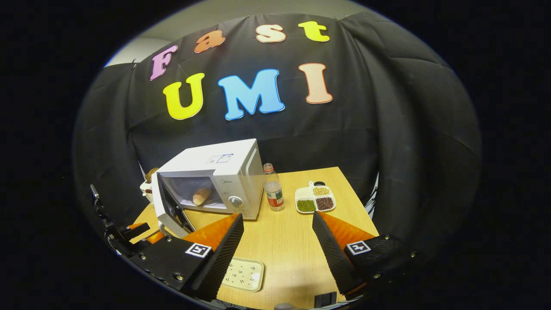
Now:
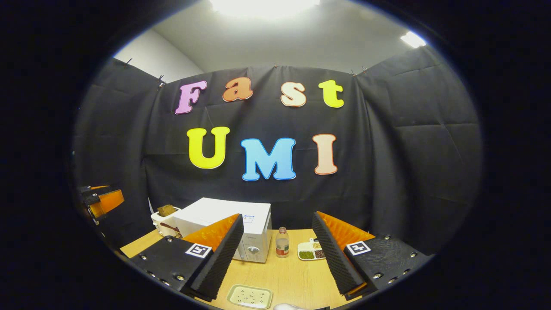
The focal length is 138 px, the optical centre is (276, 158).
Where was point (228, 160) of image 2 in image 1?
[207, 103]
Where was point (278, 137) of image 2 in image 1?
[258, 70]
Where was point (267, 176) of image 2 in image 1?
[252, 111]
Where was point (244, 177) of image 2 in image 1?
[227, 117]
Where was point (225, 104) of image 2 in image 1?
[198, 55]
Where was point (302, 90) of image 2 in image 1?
[280, 29]
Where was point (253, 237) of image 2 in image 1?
[229, 181]
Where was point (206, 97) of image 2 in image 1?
[178, 56]
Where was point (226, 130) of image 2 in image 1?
[201, 75]
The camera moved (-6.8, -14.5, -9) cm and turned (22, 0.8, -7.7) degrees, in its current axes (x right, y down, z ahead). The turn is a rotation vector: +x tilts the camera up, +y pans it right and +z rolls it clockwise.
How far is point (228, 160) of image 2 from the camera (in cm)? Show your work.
Match in image 1: (207, 103)
Lens distortion: too large to triangulate
Depth by eye ≈ 87.4 cm
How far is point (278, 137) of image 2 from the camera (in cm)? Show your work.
Match in image 1: (258, 70)
Lens distortion: too large to triangulate
Depth by eye ≈ 87.9 cm
